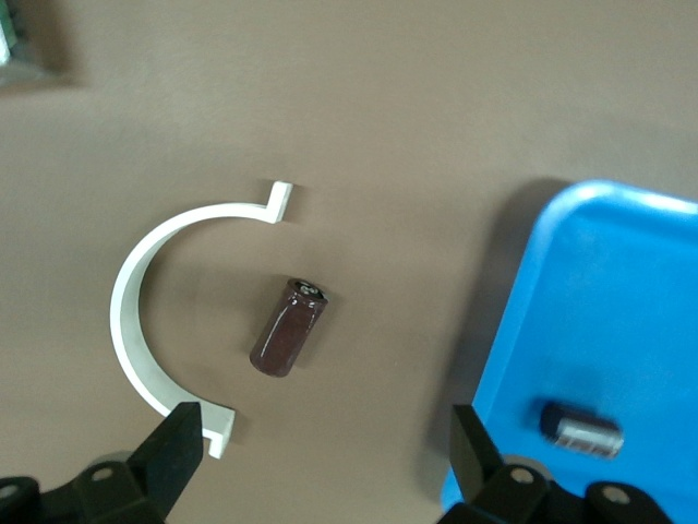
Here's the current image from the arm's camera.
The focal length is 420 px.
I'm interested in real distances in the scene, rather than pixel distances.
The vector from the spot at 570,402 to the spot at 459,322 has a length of 0.11 meters.
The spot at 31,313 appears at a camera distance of 0.29 meters.
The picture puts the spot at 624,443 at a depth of 0.32 meters.
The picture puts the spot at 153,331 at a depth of 0.30 meters.
